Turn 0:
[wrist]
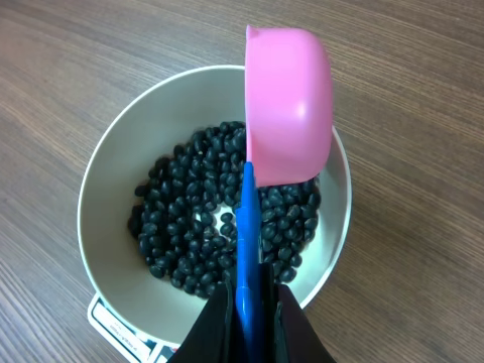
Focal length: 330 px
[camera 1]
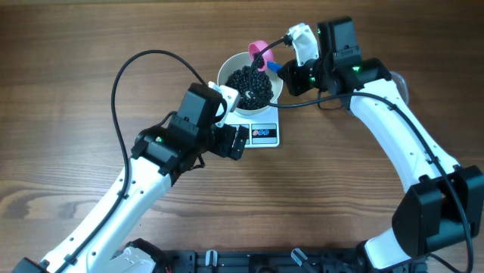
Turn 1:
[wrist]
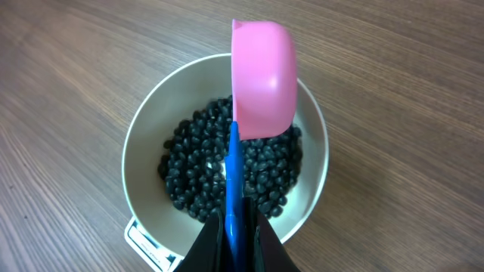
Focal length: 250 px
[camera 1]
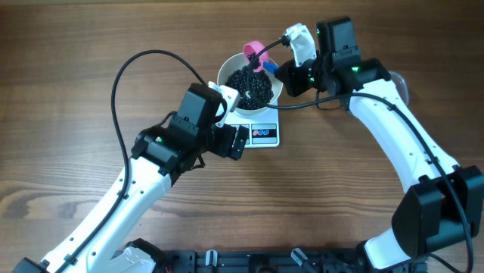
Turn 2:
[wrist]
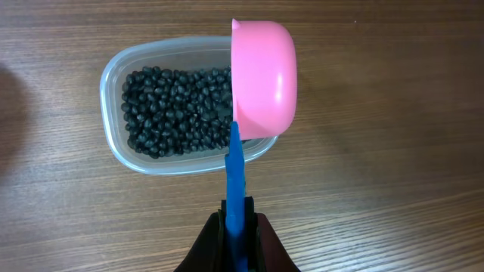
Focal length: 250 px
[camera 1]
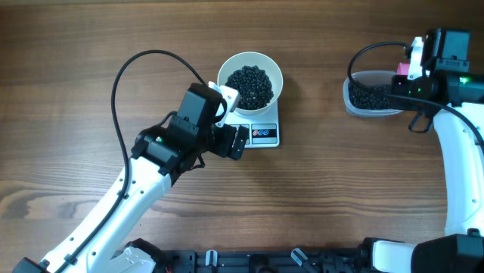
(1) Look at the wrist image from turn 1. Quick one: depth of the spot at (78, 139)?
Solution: 0.366 meters
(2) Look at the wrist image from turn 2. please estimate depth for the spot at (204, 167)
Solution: 0.226 meters
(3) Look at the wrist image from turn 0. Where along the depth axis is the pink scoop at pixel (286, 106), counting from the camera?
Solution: 0.128 meters
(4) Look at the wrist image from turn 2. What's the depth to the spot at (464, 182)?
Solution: 0.349 meters
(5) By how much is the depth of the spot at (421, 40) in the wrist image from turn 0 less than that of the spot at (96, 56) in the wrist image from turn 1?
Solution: 0.124 meters
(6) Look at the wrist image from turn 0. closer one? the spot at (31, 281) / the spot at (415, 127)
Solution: the spot at (415, 127)
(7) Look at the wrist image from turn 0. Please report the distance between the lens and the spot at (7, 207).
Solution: 0.368 meters
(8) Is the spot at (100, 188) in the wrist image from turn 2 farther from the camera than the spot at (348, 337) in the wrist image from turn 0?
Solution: yes
